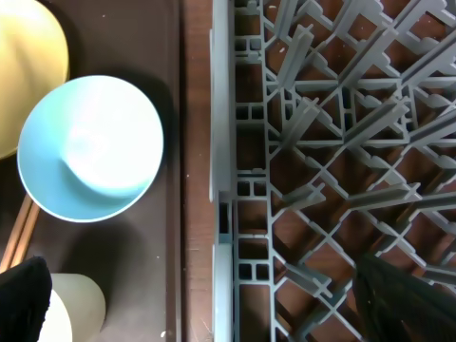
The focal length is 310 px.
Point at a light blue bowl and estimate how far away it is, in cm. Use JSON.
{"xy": [98, 109], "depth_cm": 27.8}
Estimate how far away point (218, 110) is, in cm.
18.5
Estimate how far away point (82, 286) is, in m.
0.238
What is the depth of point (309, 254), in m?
0.247
